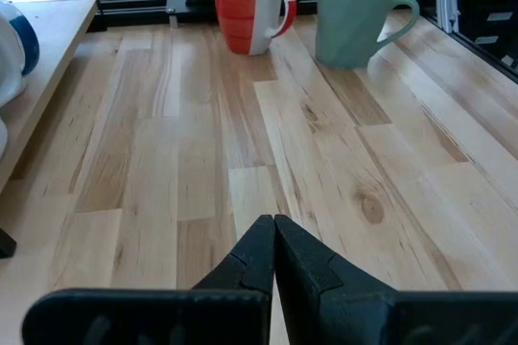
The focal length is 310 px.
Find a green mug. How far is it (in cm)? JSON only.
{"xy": [351, 18], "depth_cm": 35.1}
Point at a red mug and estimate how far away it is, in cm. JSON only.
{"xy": [248, 17], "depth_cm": 37.7}
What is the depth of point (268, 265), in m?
0.068
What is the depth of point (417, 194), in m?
0.256
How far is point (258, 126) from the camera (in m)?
0.319
